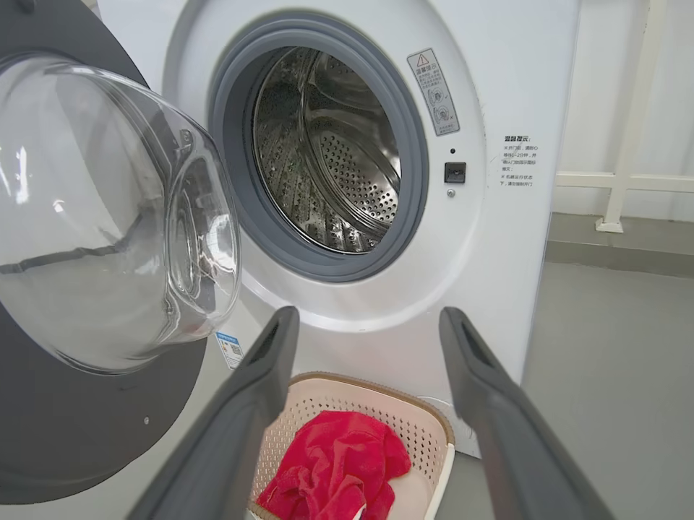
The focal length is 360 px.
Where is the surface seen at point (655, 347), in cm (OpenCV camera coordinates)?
(70.8, 19.9, 76.5)

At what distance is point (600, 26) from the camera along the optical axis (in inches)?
41.57

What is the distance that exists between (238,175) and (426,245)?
1.103ft

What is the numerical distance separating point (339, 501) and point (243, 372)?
1.265 feet

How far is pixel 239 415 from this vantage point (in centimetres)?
7.2

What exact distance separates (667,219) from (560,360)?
2.774 ft

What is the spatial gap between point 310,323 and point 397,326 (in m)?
0.166

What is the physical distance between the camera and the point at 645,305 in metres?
0.907

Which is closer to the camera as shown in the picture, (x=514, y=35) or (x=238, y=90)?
(x=514, y=35)

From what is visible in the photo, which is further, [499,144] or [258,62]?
[258,62]

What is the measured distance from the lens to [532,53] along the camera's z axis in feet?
1.015

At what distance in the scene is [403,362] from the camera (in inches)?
21.05

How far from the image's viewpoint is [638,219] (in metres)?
1.218

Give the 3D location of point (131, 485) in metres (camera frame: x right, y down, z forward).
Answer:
(-0.391, 0.408, 0.605)

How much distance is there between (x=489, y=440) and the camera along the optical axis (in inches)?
2.72

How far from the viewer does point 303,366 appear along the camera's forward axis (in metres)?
0.663

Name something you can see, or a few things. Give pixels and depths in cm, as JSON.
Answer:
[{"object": "steel drum", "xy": [328, 159], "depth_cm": 90.5}]
